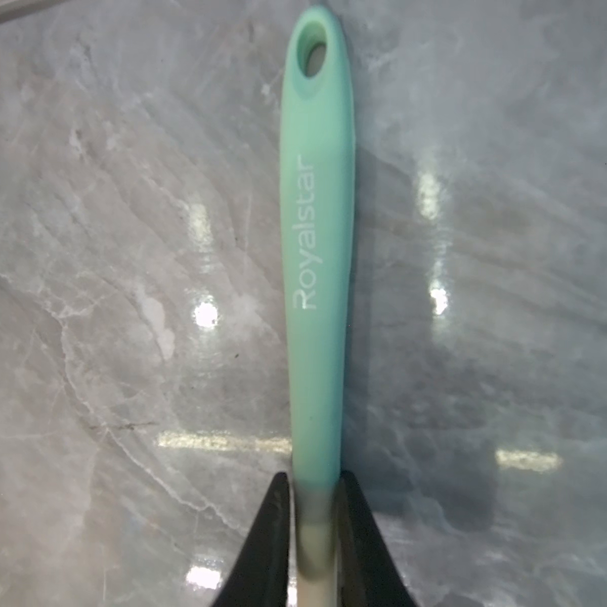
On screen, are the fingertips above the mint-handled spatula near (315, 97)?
No.
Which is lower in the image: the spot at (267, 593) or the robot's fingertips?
In the image, the spot at (267, 593) appears lower than the robot's fingertips.
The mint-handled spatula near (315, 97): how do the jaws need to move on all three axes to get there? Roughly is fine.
Relative to the gripper's fingertips, the mint-handled spatula near (315, 97) is positioned 0 centimetres to the left, 9 centimetres up and 3 centimetres forward.
